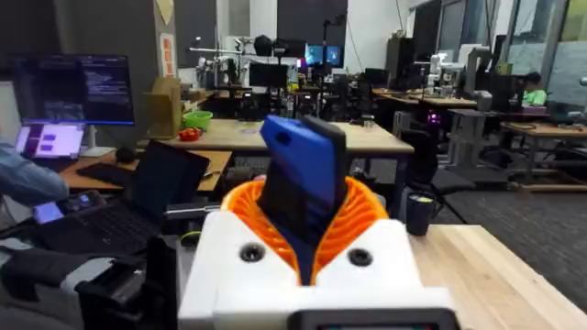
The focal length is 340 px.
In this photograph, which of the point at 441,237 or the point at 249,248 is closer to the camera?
the point at 249,248

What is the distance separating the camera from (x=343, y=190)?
0.558 feet

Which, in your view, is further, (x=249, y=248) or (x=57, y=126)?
(x=57, y=126)

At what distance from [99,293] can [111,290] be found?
1.1 centimetres

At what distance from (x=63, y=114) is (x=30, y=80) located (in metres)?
0.208

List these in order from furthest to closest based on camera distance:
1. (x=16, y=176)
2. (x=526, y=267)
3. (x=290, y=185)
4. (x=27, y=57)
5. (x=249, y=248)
(x=27, y=57) > (x=16, y=176) > (x=526, y=267) > (x=290, y=185) > (x=249, y=248)

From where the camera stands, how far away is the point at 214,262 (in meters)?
0.135

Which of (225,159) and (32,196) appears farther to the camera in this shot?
(225,159)

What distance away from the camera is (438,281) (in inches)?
27.29

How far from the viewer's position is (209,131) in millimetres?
2369

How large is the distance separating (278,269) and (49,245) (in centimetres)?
85.3

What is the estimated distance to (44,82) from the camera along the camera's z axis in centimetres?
161.8

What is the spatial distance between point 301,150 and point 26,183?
1330 millimetres

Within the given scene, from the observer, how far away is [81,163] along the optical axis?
5.230 ft

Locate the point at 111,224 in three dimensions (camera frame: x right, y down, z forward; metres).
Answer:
(-0.484, 0.167, 0.872)

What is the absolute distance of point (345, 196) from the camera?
172 millimetres

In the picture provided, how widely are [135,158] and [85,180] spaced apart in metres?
0.313

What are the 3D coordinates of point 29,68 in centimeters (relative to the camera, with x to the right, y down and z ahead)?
(-127.8, -44.0, 159.9)

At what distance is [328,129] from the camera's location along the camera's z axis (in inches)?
6.47

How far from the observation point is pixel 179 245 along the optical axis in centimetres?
28.8

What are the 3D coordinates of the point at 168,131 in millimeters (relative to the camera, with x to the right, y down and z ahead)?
(-807, -180, 2098)

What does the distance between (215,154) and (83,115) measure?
672 mm

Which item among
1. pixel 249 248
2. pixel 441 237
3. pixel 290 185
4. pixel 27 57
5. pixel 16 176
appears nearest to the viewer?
pixel 249 248
